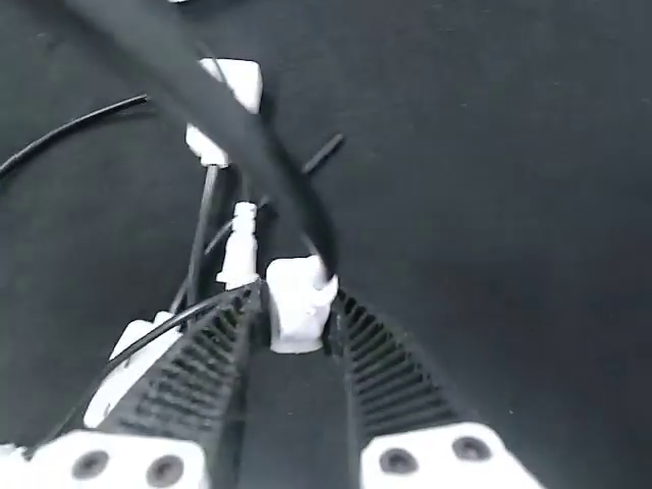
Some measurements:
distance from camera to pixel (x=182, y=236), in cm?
24.1

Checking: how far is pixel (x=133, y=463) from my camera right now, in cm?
7.2

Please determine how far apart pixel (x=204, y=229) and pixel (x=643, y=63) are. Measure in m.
0.261

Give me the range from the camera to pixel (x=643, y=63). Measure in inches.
10.2

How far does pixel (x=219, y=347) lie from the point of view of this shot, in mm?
102

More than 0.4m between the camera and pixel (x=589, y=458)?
no

